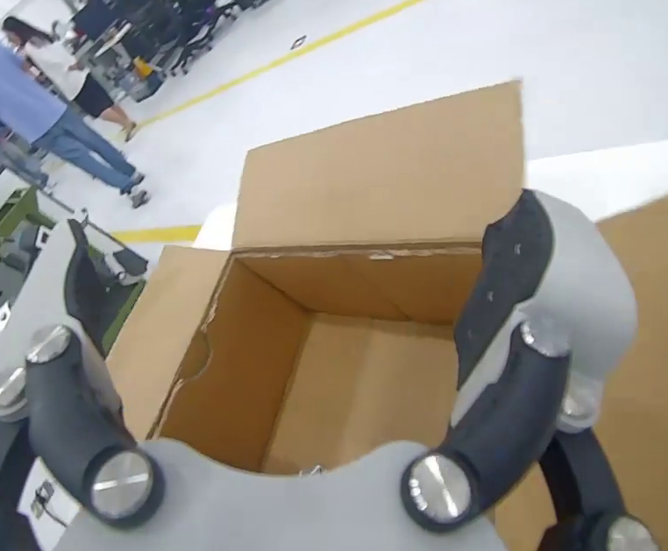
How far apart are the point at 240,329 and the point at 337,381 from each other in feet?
0.407

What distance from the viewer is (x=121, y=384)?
45.1 centimetres

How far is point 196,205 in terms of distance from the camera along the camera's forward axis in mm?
2342

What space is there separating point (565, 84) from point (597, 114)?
188 millimetres

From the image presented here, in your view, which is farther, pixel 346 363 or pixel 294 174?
pixel 346 363

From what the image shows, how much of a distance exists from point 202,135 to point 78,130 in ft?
2.719

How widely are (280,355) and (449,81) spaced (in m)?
1.524

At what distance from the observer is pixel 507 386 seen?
0.249 feet

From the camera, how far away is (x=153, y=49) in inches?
157.81

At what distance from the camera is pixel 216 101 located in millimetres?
3029

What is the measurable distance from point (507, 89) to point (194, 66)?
4.425 meters

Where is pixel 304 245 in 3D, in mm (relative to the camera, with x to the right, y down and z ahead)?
(-30, -27, 394)

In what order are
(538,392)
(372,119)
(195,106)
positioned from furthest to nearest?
(195,106)
(372,119)
(538,392)

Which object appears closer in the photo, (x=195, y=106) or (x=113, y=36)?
(x=195, y=106)

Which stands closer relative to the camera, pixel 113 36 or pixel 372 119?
pixel 372 119

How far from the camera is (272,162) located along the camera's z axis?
0.445m

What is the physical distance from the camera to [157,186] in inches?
110.25

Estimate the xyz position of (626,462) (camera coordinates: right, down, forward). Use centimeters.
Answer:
(10.6, 6.8, 16.7)

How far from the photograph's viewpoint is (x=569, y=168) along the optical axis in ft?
1.503

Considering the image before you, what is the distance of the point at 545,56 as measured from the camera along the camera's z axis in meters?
1.416

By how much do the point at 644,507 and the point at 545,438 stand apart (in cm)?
12.5

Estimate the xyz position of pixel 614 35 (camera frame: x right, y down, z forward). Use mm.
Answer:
(929, -777, 1284)

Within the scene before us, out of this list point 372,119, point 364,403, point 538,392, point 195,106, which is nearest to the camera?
point 538,392
